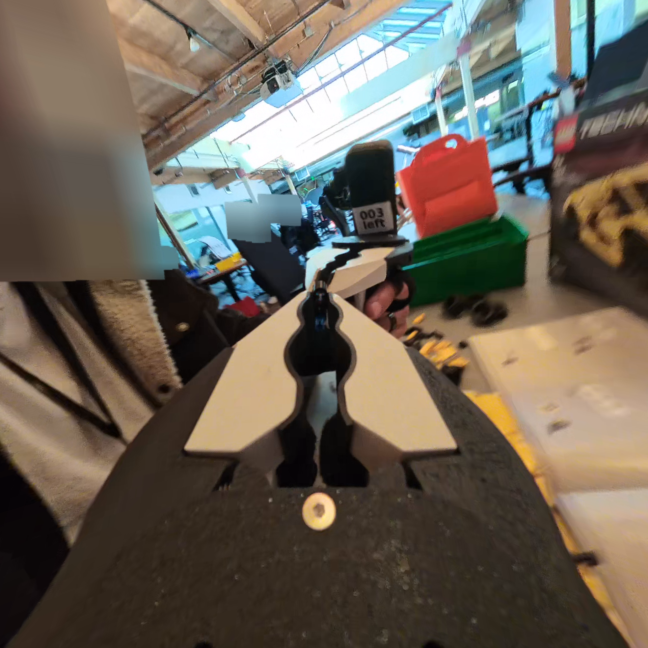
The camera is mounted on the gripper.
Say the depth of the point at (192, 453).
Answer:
6.4 cm
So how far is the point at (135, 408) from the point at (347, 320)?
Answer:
34.7 cm
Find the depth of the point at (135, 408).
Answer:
33.6 cm
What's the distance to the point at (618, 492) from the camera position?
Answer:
20.5 cm
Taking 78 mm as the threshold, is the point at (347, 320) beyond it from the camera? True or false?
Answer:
true
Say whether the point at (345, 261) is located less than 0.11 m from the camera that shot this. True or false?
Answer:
false
